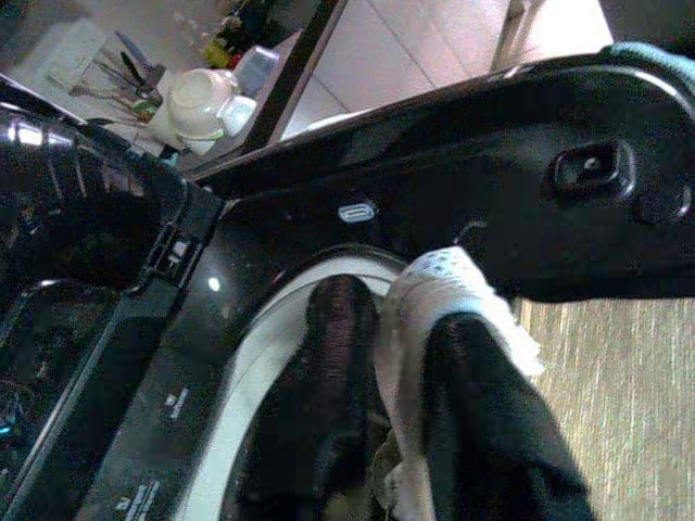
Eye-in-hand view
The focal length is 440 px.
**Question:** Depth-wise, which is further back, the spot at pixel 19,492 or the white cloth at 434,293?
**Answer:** the spot at pixel 19,492

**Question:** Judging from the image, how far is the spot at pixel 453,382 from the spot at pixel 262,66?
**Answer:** 958mm

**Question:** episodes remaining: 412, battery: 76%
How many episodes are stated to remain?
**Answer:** 412 episodes

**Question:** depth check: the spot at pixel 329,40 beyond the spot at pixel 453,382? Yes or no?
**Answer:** yes

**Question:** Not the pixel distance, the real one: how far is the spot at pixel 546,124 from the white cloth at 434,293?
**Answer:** 195mm

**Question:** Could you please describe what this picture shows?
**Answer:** The picture shows a dark gripper holding a piece of white cloth over a shiny black object with a pale curved rim, while bowls and utensils stand on a surface in the background.

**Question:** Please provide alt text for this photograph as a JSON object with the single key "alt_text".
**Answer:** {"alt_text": "A dark gripper holding a white cloth above a glossy black surface with a pale curved rim, with kitchenware in the background."}

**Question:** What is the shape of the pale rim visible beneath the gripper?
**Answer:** The pale rim is curved, like part of a circle.

